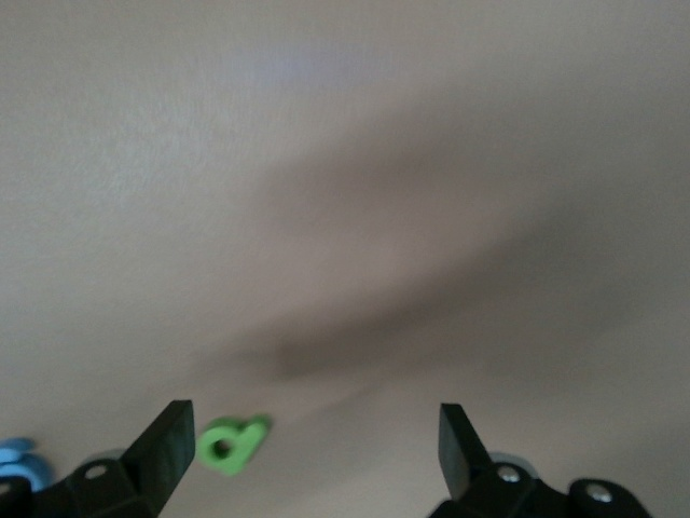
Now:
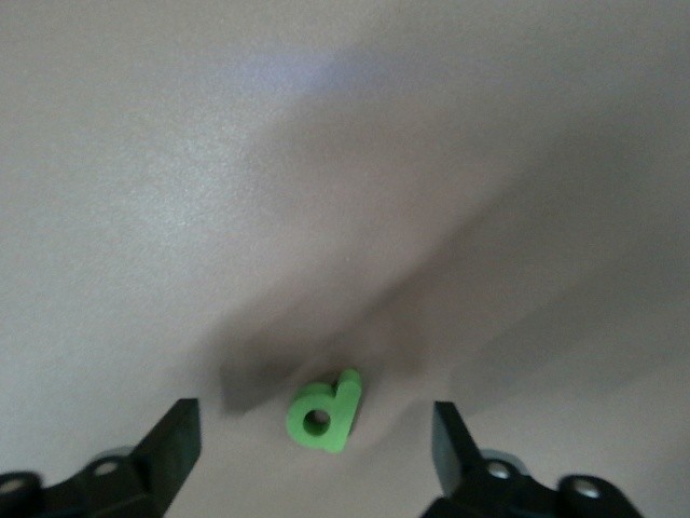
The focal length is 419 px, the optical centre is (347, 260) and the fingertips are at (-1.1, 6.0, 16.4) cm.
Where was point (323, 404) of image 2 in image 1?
[231, 436]
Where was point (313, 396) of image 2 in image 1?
[225, 428]
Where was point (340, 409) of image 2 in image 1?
[243, 443]
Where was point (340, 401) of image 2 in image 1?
[245, 438]
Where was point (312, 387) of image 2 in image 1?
[226, 421]
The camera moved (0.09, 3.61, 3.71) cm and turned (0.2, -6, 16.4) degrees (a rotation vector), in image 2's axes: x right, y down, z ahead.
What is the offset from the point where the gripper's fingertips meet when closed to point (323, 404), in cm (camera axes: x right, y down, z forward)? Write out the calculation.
In image 1: (231, 436)
Lens distortion: small
Corrected for the turn = (231, 436) rotated by (-0.2, 6, -16.4) degrees = (330, 454)
Parallax in y = 454 - 404 = 50 px
Pixels from centre = 454 - 260 = 194 px
Depth = (focal length · move down - pixels from centre · move ahead) / parallax = (419 · 3.61 - 194 · 3.71) / 50 = (1512.59 - 719.74) / 50 = 792.85 / 50 = 15.9 cm
Right of the camera = (x - centre x) · depth / focal length = (323 - 347) · 15.9 / 419 = -0.9 cm
Down from the camera = (y - centre y) · depth / focal length = (404 - 260) · 15.9 / 419 = 5.5 cm
From the fingertips = (right, down, depth) - fingertips = (-0.9, 5.5, 15.9) - (-1.1, 6.0, 16.4) = (0.2, -0.5, -0.5) cm
If I closed now, would that point be between the fingertips? yes
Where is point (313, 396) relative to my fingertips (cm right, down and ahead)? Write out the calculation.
In image 1: (225, 428)
Lens distortion: small
Corrected for the turn = (225, 428) rotated by (-0.2, 6, -16.4) degrees = (322, 448)
Parallax in y = 448 - 396 = 52 px
Pixels from centre = 448 - 260 = 188 px
Depth = (focal length · move down - pixels from centre · move ahead) / parallax = (419 · 3.61 - 188 · 3.71) / 52 = (1512.59 - 697.48) / 52 = 815.11 / 52 = 15.7 cm
Right of the camera = (x - centre x) · depth / focal length = (313 - 347) · 15.7 / 419 = -1.3 cm
Down from the camera = (y - centre y) · depth / focal length = (396 - 260) · 15.7 / 419 = 5.1 cm
From the fingertips = (right, down, depth) - fingertips = (-1.3, 5.1, 15.7) - (-1.1, 6.0, 16.4) = (-0.2, -0.9, -0.7) cm
If I closed now, would that point be between the fingertips? yes
